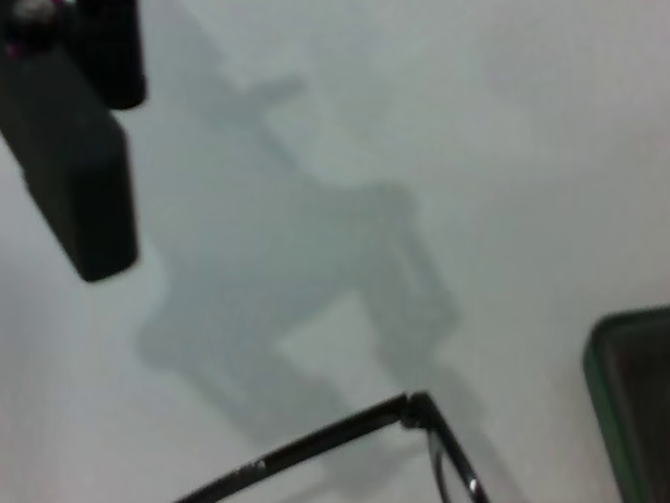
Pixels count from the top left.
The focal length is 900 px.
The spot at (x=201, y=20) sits 34.4 cm from the camera.
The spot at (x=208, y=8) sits 34.7 cm from the camera.
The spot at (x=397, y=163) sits 30.3 cm from the camera.
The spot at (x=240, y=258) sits 29.6 cm from the camera.
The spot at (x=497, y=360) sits 27.5 cm from the camera.
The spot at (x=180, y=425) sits 27.7 cm from the camera.
